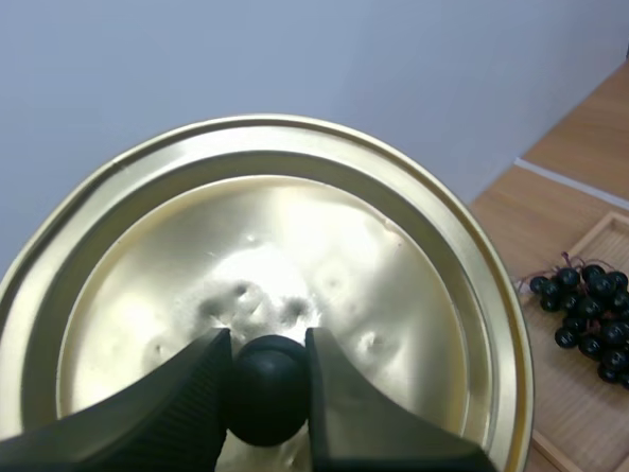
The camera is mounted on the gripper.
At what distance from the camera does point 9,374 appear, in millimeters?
125
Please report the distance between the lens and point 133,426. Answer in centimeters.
6.1
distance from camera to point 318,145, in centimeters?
14.6
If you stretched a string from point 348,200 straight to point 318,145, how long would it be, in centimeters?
2.2
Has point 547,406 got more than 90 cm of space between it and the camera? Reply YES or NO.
NO
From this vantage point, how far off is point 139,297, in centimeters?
14.3
